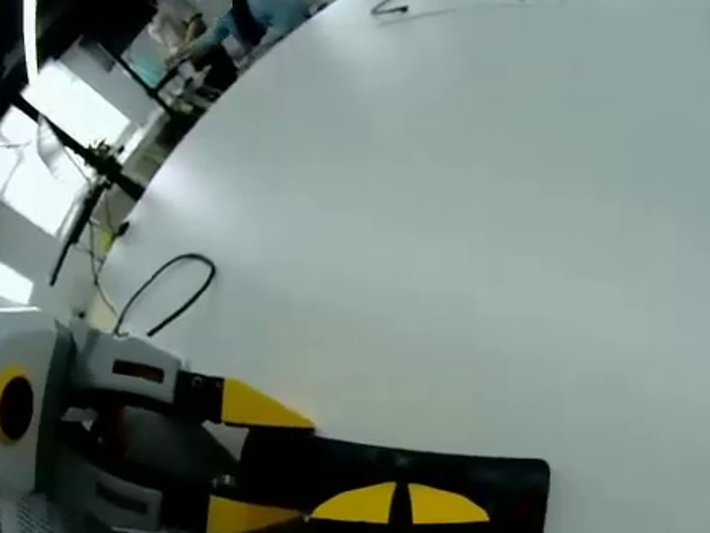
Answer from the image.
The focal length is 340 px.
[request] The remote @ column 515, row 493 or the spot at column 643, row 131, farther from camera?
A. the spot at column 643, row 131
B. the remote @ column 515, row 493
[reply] A
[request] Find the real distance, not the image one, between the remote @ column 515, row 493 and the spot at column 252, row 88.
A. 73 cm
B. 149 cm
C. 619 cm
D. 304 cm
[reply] A
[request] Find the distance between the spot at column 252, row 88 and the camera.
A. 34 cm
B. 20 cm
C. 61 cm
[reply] C
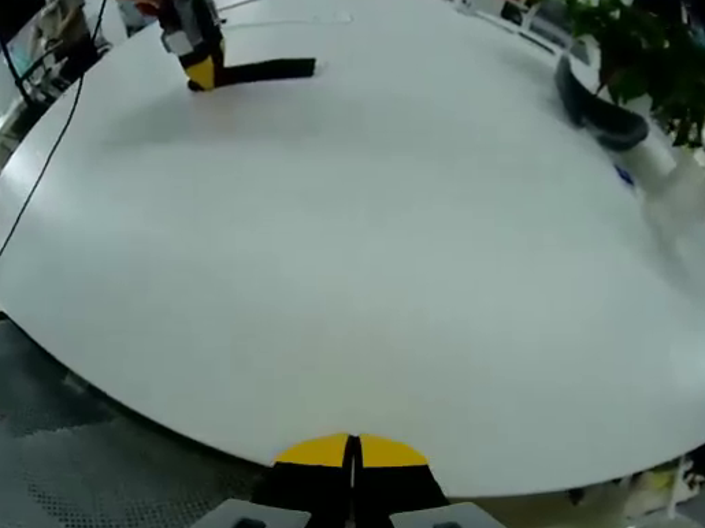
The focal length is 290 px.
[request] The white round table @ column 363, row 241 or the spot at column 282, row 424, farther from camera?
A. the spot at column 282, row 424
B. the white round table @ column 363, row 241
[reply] B
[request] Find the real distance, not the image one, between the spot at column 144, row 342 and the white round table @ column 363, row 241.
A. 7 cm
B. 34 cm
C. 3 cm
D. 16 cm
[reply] D
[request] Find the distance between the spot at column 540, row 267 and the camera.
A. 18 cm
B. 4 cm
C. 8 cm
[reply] A
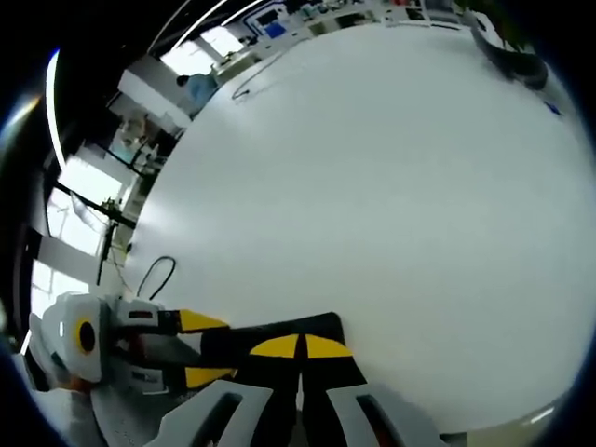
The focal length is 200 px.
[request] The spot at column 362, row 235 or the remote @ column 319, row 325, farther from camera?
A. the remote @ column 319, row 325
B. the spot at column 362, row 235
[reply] B
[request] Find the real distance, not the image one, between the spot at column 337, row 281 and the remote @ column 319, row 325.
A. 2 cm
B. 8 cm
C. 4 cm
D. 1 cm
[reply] C
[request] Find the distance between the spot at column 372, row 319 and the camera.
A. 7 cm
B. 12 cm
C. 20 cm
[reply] B
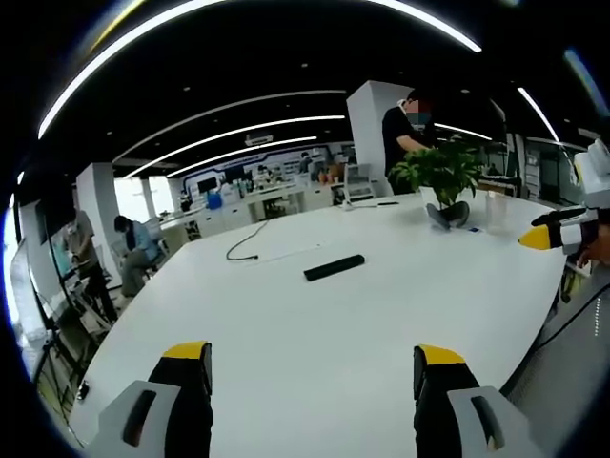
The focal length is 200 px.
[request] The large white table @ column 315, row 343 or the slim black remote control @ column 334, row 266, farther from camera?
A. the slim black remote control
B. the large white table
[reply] A
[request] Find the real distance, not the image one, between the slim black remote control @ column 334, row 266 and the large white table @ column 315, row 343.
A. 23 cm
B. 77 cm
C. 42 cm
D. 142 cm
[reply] A
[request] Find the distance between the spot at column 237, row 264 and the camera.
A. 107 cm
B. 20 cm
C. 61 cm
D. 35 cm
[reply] C
